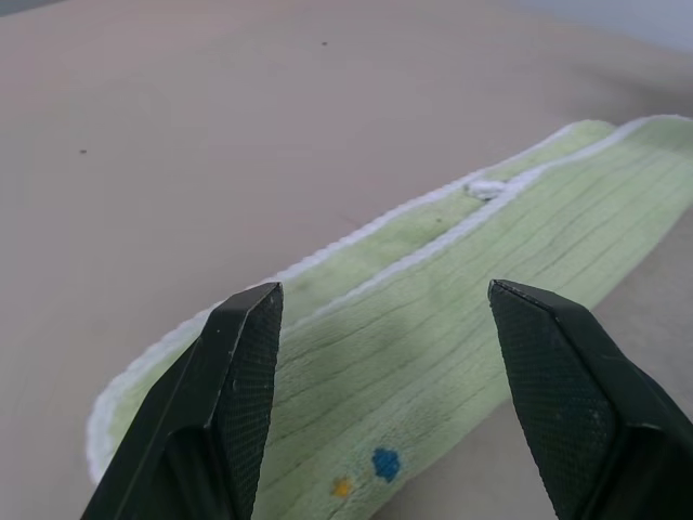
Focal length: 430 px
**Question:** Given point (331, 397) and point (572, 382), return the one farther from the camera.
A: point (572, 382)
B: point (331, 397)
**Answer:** B

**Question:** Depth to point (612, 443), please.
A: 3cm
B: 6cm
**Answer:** B

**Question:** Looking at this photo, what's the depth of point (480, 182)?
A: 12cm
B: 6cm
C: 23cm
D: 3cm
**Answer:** C

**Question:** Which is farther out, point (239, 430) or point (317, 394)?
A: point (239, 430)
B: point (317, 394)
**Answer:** B

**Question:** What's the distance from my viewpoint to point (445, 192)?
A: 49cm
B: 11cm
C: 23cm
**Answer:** C

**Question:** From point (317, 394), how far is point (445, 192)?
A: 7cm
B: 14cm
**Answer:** B

